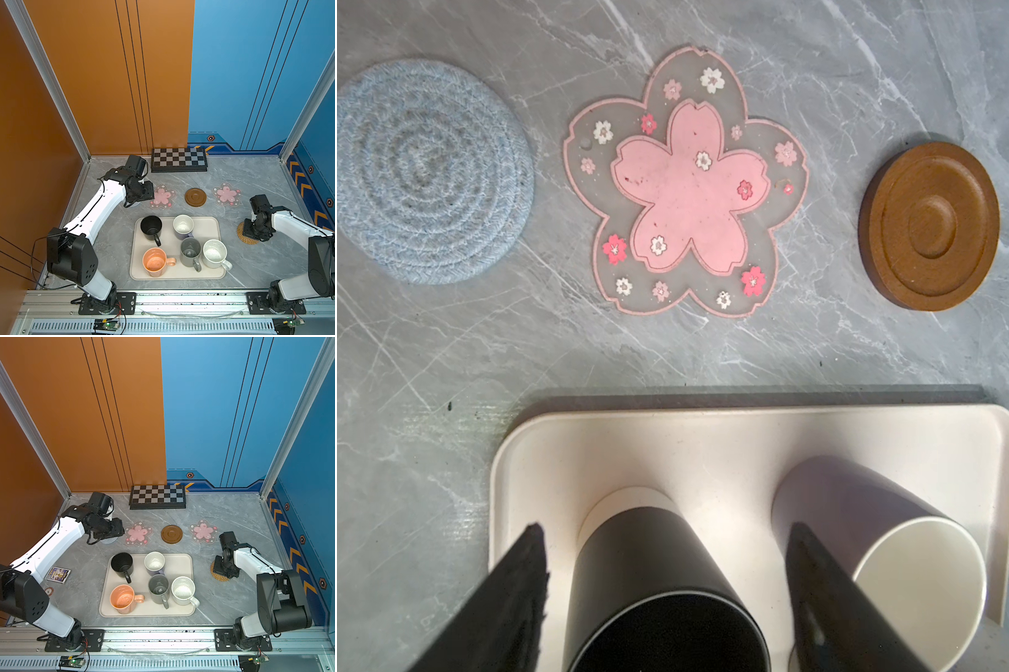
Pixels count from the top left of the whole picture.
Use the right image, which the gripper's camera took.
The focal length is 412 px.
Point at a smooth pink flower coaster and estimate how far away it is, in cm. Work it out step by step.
Pixel: (686, 185)
Edges: (597, 214), (805, 157)
Apparent span = √((805 - 597)² + (214 - 157)²) = 216 px
Physical span ≈ 14.1 cm
Distance = focal length × physical span / apparent span = 412 × 14.1 / 216 = 26.9 cm
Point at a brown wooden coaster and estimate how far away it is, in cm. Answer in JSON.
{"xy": [931, 227], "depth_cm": 29.4}
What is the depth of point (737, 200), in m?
0.263
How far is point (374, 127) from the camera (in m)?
0.212
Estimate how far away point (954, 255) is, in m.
0.296
